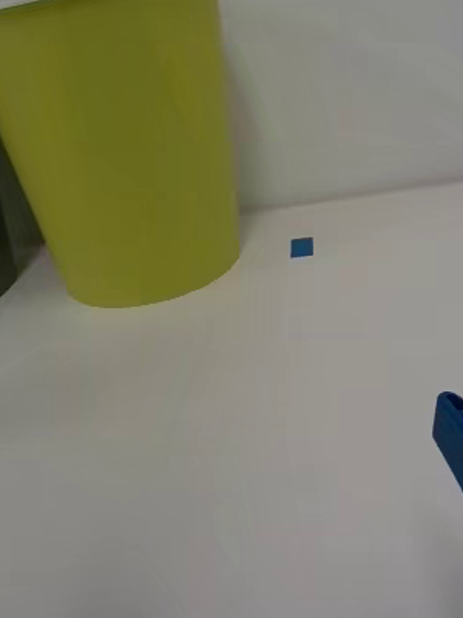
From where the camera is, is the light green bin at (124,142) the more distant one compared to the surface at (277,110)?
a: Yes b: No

b

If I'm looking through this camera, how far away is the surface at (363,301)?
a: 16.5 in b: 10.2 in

a

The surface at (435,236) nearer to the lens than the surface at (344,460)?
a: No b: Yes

a

